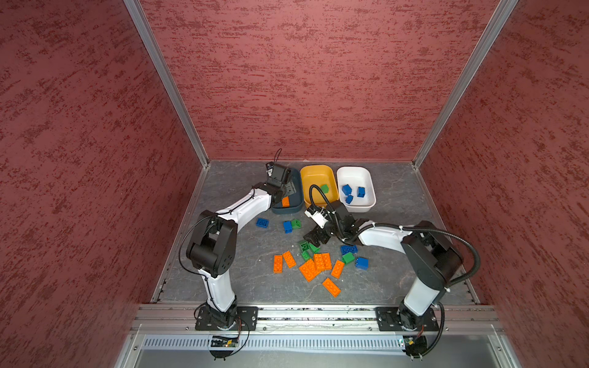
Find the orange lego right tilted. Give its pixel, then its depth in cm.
(337, 269), 86.6 cm
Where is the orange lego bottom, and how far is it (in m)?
(333, 289), 0.818 m
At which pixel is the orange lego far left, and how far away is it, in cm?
(277, 266), 86.5 cm
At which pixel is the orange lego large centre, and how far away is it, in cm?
(309, 270), 86.3 cm
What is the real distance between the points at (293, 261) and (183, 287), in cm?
41.7
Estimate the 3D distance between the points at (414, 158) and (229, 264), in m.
1.13
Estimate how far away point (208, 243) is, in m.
0.51
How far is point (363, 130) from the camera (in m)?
1.10
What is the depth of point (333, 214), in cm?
73.1
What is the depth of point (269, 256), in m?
0.90
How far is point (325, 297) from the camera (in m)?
0.81
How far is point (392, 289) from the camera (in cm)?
82.9
